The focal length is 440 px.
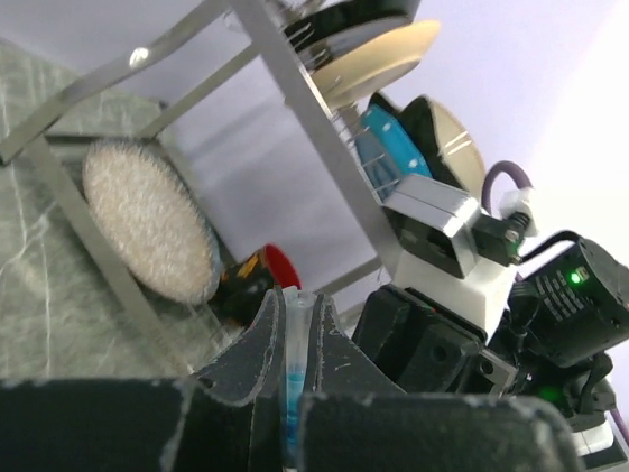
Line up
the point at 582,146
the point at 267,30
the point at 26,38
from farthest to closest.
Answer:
1. the point at 582,146
2. the point at 26,38
3. the point at 267,30

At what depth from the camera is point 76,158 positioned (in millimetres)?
573

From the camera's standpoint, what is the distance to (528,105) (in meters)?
0.741

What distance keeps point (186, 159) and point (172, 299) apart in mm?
441

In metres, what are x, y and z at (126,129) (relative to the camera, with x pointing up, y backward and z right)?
(0.188, -0.786, -0.332)

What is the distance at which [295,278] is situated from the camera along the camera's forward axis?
2.496ft

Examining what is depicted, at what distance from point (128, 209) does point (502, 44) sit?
661 millimetres

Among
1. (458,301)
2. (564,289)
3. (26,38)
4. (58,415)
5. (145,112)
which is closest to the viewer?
(58,415)

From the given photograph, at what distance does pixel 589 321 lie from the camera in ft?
0.727

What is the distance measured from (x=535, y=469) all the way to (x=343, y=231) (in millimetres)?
827

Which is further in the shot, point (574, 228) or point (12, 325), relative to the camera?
point (574, 228)

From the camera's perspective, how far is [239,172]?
919 millimetres

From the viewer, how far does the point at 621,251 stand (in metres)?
0.720

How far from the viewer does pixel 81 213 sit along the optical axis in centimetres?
51.6

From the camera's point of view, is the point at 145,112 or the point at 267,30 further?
the point at 145,112

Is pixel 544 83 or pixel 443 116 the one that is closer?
pixel 443 116

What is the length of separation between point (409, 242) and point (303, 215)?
0.664 metres

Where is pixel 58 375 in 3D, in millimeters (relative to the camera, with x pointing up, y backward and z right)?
(-149, -466, -273)

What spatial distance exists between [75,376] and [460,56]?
0.755m

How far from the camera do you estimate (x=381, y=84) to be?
1.811 ft

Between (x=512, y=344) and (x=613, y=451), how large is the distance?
31.5cm

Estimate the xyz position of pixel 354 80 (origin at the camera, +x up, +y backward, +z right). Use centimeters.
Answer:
(16.5, -47.0, 4.3)

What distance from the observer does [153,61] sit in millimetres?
496
